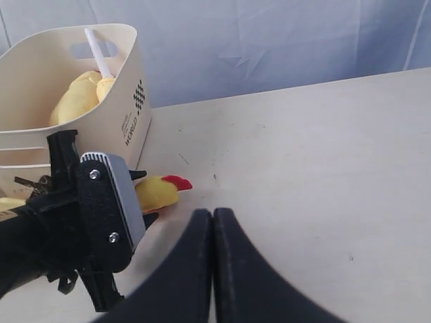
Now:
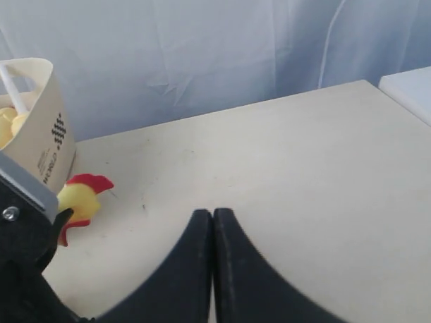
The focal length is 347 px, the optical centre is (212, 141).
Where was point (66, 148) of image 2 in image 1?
[144, 113]
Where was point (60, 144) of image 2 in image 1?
[139, 109]
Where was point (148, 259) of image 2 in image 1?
hidden
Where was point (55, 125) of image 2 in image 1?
[136, 90]
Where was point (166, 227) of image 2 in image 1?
[235, 199]
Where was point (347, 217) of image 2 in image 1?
[430, 211]
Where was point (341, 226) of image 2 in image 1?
[422, 220]
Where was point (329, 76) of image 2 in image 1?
[418, 57]
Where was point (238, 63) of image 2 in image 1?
[316, 38]
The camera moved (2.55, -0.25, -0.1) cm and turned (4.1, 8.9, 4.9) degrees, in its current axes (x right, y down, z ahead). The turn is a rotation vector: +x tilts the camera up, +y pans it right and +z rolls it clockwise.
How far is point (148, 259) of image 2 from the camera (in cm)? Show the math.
Match in image 1: hidden, so can't triangulate
Estimated depth ≈ 39.1 cm
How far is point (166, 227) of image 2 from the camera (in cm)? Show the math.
Match in image 1: (235, 199)
Lens distortion: small
Without the rotation = (235, 199) rotated by (-4.1, -8.9, -4.9) degrees = (187, 225)
Parallax in x = 187 − 166 = 21 px
Pixels from centre = 187 − 212 = -25 px
Depth = (focal length × move right − pixels from centre × move ahead) ÷ parallax = (347 × 2.55 − (-25) × (-0.1)) ÷ 21 = (884.85 − 2.5) ÷ 21 = 882.35 ÷ 21 = 42.0 cm
